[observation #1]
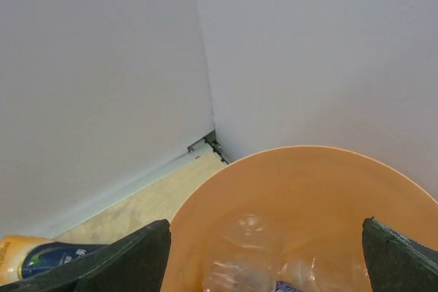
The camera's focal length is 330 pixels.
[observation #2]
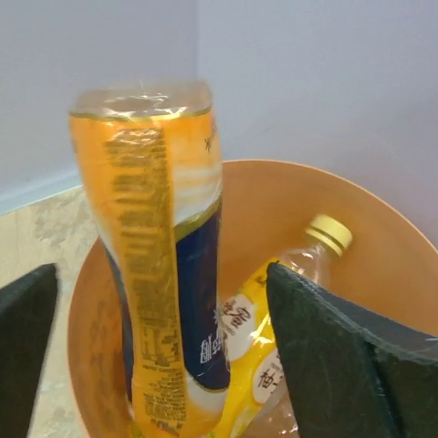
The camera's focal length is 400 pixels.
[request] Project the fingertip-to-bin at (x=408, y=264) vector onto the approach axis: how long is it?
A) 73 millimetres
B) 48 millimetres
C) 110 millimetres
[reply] A) 73 millimetres
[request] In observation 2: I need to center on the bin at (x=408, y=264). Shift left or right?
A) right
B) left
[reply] A) right
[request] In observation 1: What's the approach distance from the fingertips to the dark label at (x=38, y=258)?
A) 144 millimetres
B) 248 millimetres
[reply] A) 144 millimetres
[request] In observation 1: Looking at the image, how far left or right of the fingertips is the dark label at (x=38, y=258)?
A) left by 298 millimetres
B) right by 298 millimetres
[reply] A) left by 298 millimetres
